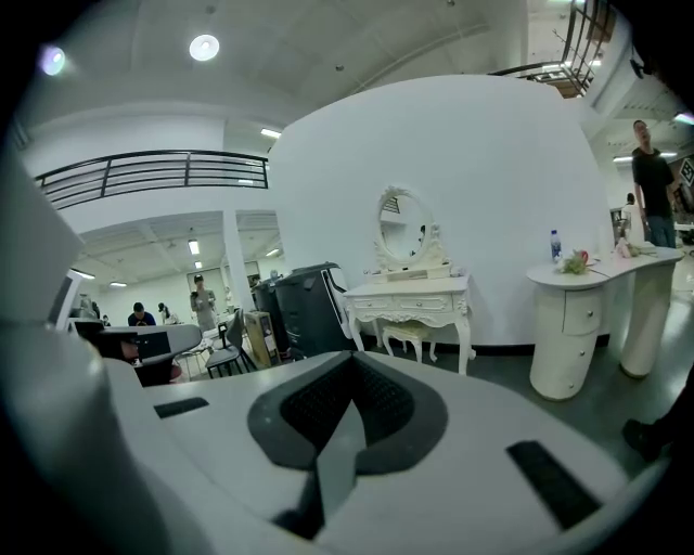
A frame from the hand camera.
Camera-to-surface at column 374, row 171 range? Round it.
142 cm.
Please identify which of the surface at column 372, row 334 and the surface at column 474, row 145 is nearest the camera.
The surface at column 474, row 145.
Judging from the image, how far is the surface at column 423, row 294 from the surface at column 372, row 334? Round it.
110 cm.
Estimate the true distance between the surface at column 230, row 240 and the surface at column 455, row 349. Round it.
335 cm.
